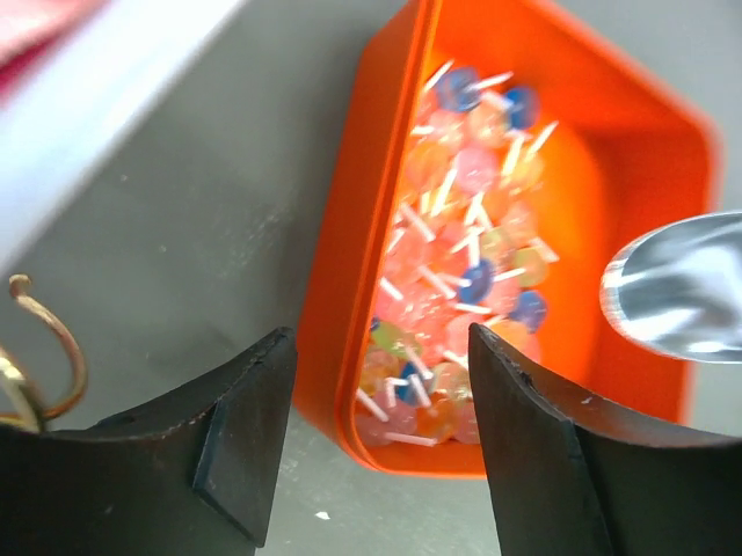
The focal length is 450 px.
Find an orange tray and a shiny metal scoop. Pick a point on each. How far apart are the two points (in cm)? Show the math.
Orange tray: at (630, 155), depth ~ 27.3 cm
Shiny metal scoop: at (670, 292), depth ~ 15.7 cm
Gap in the image plane ~ 9.5 cm
Depth gap = 27.3 - 15.7 = 11.6 cm
Straight-line distance = sqrt(gap in the image plane**2 + depth gap**2) = sqrt(9.5**2 + 11.6**2) = 15.0 cm
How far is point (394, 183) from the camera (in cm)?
14.1
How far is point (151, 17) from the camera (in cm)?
16.2
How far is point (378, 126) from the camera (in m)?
0.160
